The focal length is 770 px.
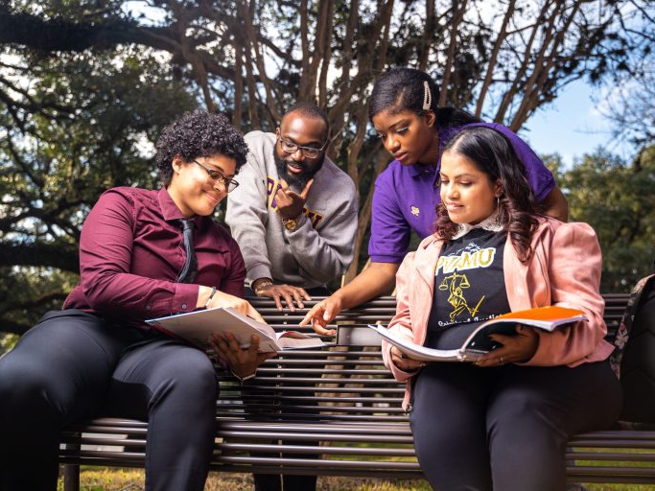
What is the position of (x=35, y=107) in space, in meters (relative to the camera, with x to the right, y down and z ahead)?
(-3.95, -1.86, 10.46)

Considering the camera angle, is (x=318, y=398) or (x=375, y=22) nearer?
(x=318, y=398)

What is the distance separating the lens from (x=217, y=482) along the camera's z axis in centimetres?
505

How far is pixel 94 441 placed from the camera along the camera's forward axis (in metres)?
2.43

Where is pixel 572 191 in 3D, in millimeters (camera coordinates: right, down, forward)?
(7310, -1620, 22939)

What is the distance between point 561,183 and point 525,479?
2280cm

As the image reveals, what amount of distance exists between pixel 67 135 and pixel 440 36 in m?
6.09

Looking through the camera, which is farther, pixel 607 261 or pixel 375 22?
pixel 607 261

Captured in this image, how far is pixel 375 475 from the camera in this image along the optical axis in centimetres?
247

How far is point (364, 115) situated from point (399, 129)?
3.14 m

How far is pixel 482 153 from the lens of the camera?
8.40 ft

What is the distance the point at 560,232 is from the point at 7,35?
847cm

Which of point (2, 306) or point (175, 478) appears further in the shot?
point (2, 306)

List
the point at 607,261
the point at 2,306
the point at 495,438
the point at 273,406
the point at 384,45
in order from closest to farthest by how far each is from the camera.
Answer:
1. the point at 495,438
2. the point at 273,406
3. the point at 384,45
4. the point at 2,306
5. the point at 607,261

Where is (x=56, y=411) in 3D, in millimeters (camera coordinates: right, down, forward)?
(-844, 517, 2404)

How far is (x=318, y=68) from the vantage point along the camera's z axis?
20.4ft

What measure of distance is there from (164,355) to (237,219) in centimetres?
113

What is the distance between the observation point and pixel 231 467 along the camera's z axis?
2531 mm

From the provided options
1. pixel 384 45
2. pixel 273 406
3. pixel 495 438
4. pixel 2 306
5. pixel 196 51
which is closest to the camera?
pixel 495 438

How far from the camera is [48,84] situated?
10408 mm

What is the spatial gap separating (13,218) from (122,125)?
2.07m

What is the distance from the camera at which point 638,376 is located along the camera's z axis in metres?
2.57

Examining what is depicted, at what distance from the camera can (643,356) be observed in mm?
2587
